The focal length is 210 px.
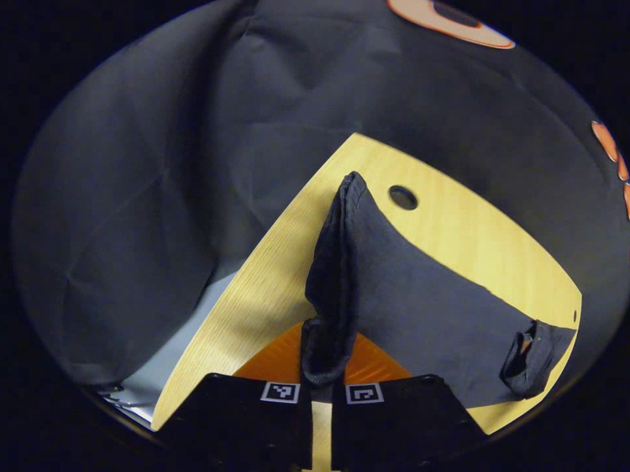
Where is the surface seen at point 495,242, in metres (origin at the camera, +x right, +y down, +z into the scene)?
(0.311, 0.012, 0.265)

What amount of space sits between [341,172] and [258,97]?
0.334 meters

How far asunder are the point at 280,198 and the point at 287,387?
65.1cm

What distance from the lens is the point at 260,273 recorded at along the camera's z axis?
188 mm

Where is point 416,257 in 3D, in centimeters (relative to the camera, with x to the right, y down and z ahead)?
(12.0, 2.8, 22.7)

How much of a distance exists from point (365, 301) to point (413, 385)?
127 mm

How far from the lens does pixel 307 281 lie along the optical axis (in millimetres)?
181

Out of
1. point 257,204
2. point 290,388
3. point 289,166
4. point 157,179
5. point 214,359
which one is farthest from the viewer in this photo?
point 257,204

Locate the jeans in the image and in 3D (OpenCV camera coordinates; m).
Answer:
[421,308], at (0.113, 0.087, 0.191)

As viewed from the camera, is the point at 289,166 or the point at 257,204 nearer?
the point at 289,166

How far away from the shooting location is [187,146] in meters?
0.386

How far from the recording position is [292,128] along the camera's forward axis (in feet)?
1.557

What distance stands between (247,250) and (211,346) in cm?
74.2

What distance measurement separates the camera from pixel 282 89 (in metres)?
0.378

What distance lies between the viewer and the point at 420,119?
344mm

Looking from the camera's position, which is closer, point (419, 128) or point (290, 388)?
point (290, 388)

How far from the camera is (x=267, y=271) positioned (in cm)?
19.0

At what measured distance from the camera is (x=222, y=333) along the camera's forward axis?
14.7 centimetres
